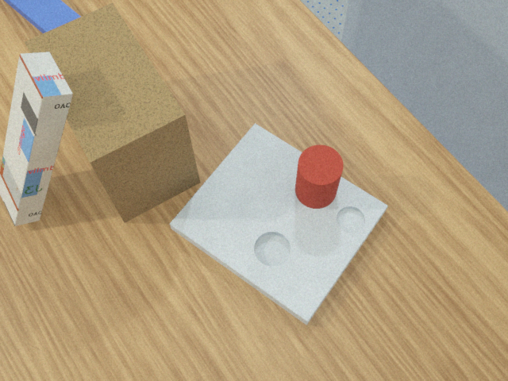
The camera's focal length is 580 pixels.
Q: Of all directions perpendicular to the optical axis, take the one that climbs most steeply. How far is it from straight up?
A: 65°
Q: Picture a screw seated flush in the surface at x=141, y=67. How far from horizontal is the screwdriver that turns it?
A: 90°
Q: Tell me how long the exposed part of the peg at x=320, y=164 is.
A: 4.5 centimeters
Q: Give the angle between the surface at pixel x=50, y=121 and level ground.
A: 90°
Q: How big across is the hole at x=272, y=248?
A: 2.9 centimeters
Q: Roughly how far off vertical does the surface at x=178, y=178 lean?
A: 0°
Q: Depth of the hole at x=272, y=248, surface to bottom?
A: 0.7 centimeters
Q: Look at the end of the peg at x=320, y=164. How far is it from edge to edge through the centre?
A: 3.5 centimeters
